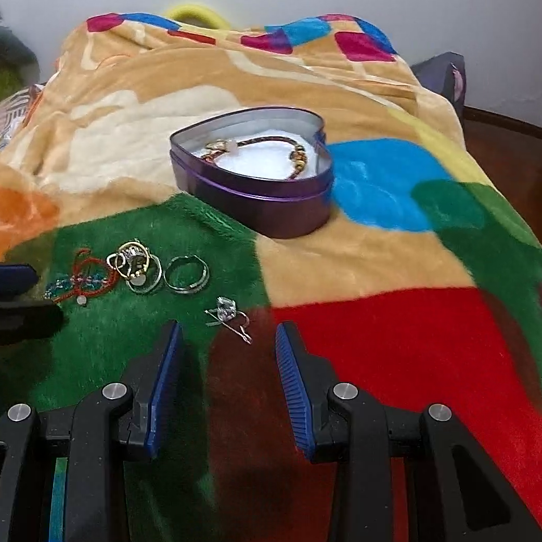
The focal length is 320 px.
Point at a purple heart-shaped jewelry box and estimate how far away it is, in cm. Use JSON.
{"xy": [280, 209], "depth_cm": 15.4}
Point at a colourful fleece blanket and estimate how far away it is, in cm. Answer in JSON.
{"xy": [430, 296], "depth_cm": 12.2}
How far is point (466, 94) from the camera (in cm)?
113.5
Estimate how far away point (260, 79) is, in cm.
29.6
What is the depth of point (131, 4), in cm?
110.3
